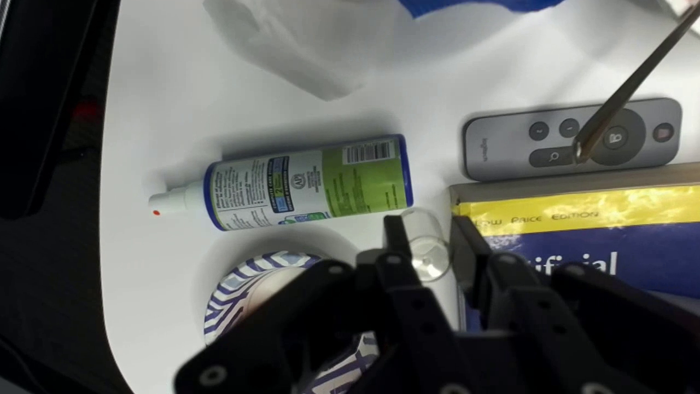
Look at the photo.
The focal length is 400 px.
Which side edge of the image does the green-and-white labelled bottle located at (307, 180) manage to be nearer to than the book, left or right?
left

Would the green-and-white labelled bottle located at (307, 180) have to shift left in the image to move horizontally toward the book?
no

